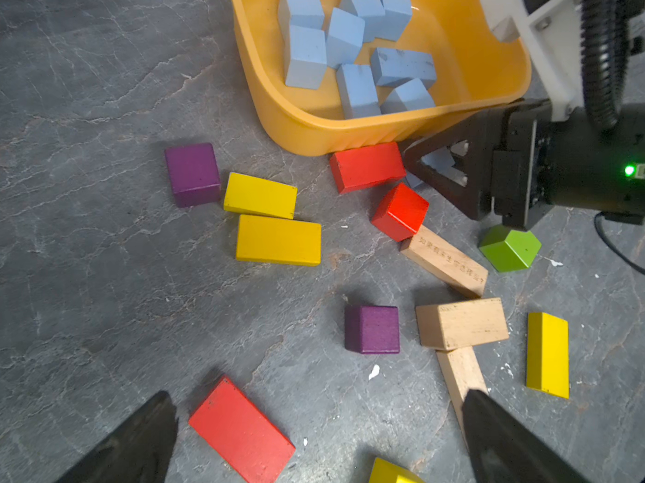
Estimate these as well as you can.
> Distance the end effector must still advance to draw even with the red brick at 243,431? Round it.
5 centimetres
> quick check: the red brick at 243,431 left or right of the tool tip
left
